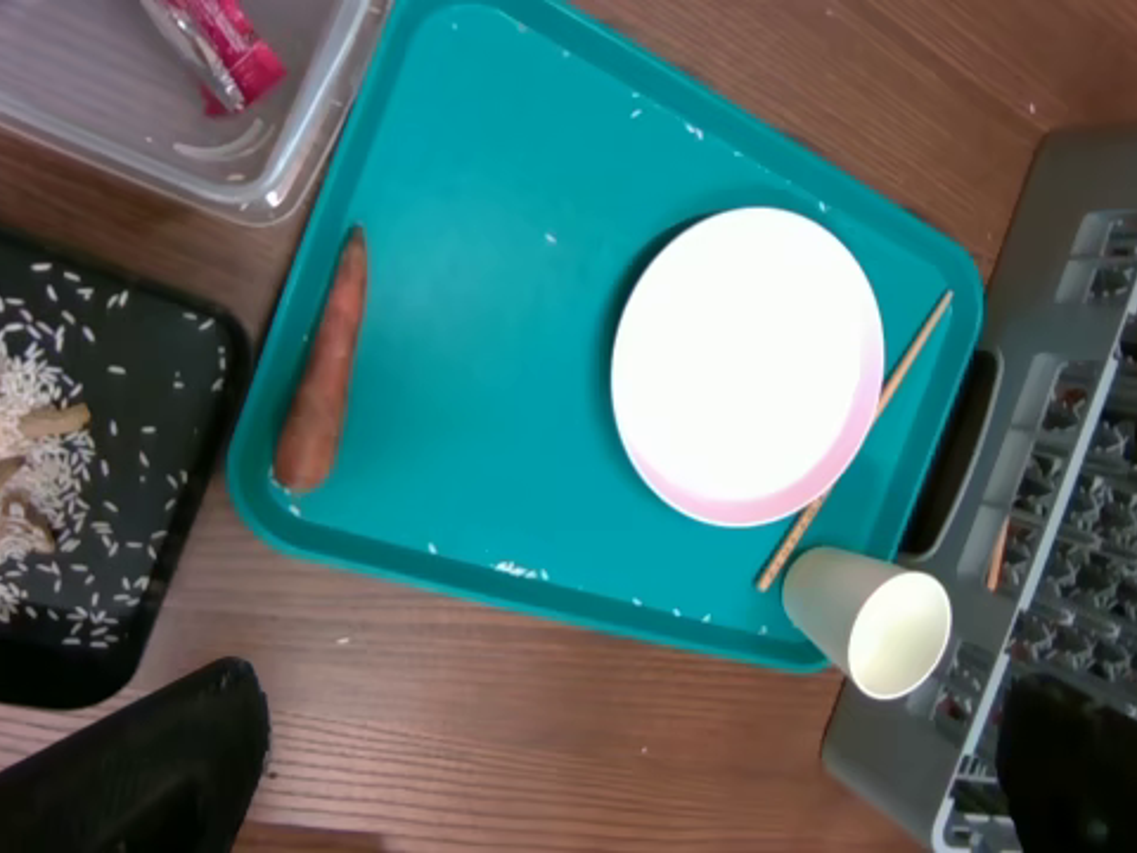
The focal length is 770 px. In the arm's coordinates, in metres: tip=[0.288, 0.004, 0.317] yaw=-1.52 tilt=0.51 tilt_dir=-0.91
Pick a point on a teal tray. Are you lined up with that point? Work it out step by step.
Teal tray: at (541, 150)
Going straight down, the gripper lands at: (365, 393)
Gap right in the image ≈ 0.091 m
Gap up in the image ≈ 0.123 m
Image right, in the arm's axes = (cos(yaw), sin(yaw)) = (cos(-1.52), sin(-1.52)) = (0.051, -0.999)
Image up, in the arm's axes = (-sin(yaw), cos(yaw)) = (0.999, 0.051)
Move = gap right × image right + gap up × image up = 0.091 × (0.051, -0.999) + 0.123 × (0.999, 0.051) = (0.128, -0.085) m
Goal = tip + move = (0.288, 0.004) + (0.128, -0.085) = (0.416, -0.081) m
Length of the move = √(0.128² + (-0.085)²) = 0.154 m
Lined up (within 0.02 m)? 0.154 ≥ 0.02, so no
